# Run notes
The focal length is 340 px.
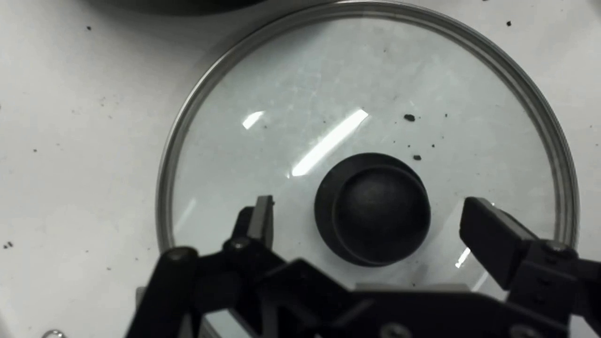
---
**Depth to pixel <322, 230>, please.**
Around 179 mm.

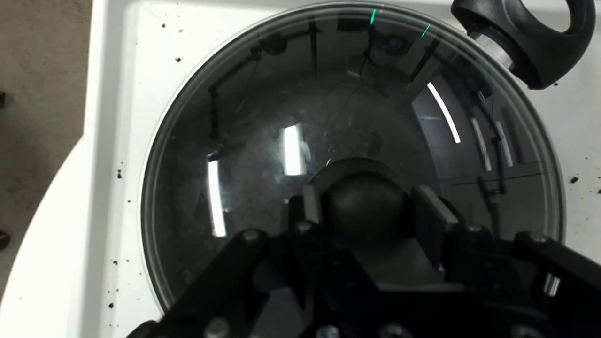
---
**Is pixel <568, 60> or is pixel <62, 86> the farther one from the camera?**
Pixel <62, 86>.

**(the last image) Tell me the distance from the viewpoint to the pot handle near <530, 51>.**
Around 206 mm.

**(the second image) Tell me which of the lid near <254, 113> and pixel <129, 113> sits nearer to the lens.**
The lid near <254, 113>.

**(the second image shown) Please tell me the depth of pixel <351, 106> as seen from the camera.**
Around 221 mm.

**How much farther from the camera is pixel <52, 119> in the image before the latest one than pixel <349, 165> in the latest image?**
46 mm.

